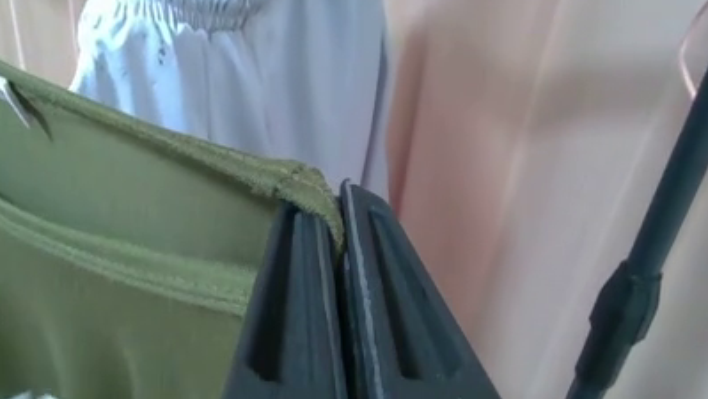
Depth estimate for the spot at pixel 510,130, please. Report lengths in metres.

It's roughly 0.595 metres from the lens.

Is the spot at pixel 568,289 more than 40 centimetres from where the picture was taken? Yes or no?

Yes

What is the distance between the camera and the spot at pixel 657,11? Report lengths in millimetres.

Roughly 509 millimetres from the viewpoint.

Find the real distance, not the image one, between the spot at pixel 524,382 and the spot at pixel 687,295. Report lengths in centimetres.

About 21.1 centimetres.

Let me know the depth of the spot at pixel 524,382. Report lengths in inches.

I'd estimate 28.4 inches.

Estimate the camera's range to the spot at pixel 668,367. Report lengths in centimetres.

Approximately 65.2 centimetres.

